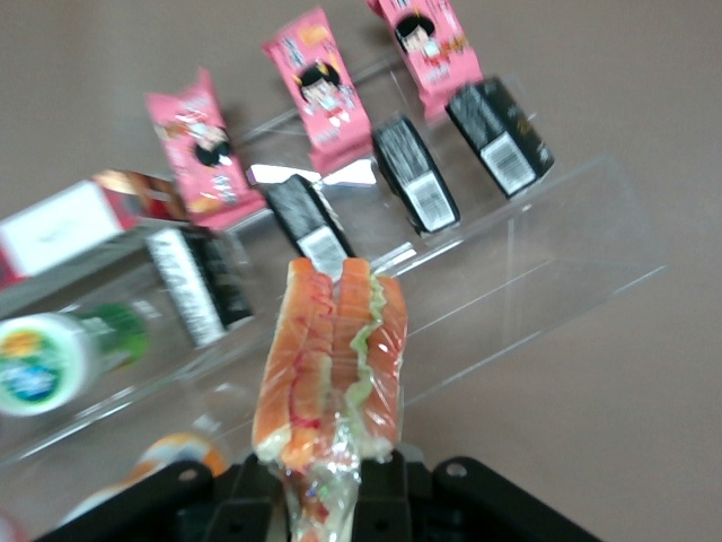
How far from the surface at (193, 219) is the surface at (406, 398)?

Roughly 9.7 inches.

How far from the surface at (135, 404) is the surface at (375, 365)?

Roughly 14.3 inches.

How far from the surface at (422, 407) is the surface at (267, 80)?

Roughly 13.3 inches.

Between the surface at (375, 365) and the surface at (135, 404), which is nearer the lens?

The surface at (375, 365).

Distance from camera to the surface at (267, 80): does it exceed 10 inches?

Yes.

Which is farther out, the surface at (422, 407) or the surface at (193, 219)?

The surface at (422, 407).

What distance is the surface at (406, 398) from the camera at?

Roughly 16.1 inches.

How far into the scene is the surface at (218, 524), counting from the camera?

Roughly 3.1 inches.

